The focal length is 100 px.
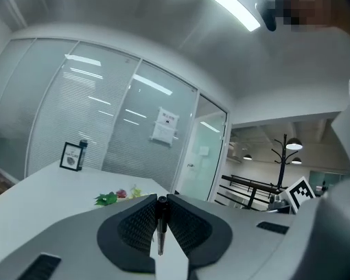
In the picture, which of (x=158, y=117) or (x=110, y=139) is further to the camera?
(x=158, y=117)

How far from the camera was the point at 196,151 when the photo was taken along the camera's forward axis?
2387 mm

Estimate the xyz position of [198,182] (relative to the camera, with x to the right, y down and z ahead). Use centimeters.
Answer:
(52.4, 93.3, 220.1)

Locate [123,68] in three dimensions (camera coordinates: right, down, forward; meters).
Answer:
(-0.726, -1.054, 1.231)

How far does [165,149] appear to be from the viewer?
1503 mm

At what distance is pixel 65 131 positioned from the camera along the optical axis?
850 mm

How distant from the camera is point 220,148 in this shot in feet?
7.09

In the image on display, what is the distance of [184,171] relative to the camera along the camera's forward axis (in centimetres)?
246.4

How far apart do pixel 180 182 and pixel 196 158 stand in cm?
69.8

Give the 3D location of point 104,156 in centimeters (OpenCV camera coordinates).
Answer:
(-85.9, 20.3, 107.5)

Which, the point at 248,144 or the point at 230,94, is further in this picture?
the point at 248,144

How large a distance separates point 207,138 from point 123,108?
5.997 feet

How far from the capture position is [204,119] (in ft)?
7.54

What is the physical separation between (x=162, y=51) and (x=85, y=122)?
1751mm

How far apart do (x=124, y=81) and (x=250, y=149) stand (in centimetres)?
519.8

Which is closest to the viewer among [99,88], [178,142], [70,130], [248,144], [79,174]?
[79,174]

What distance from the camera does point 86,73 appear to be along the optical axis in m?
0.97

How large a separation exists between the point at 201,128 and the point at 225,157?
0.84 metres

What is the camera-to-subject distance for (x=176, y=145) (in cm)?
158.6

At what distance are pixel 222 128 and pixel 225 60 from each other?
1.54m

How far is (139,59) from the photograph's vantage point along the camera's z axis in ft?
4.42

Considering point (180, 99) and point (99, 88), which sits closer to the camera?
point (99, 88)

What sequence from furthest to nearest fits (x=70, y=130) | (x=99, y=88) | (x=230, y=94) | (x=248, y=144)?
1. (x=248, y=144)
2. (x=230, y=94)
3. (x=99, y=88)
4. (x=70, y=130)
